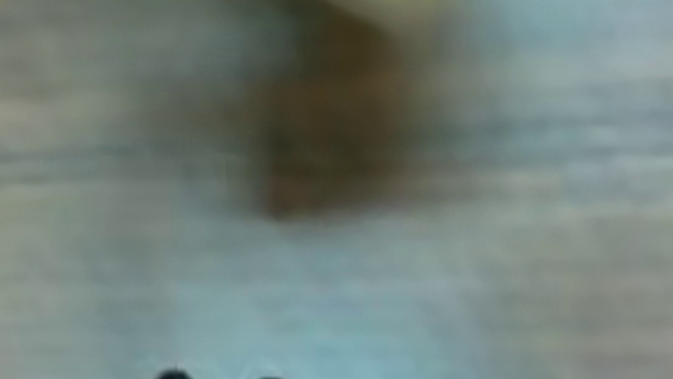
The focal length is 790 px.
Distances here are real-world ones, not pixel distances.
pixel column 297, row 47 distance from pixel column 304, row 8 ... 0.6 centimeters
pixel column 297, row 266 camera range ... 12.5 centimeters
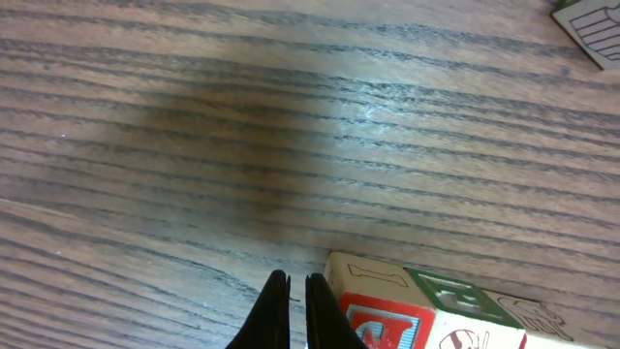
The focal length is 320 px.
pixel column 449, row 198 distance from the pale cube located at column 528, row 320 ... 4.7 centimeters
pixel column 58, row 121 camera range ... 10.9 centimeters
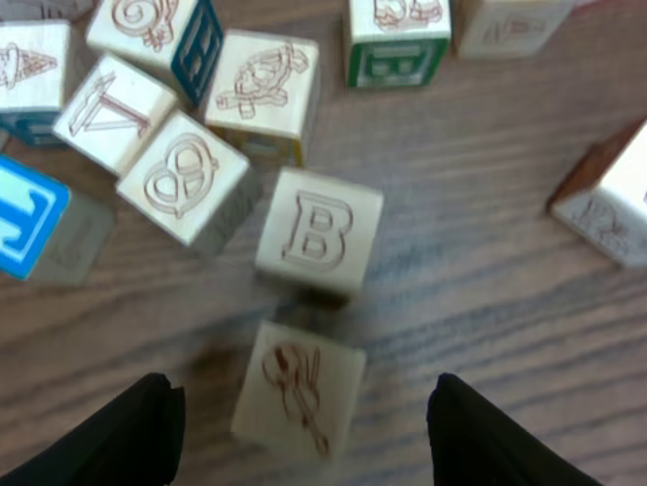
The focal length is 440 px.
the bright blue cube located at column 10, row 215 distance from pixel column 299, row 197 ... 8.7 centimeters
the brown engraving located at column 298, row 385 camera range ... 11.7 centimeters
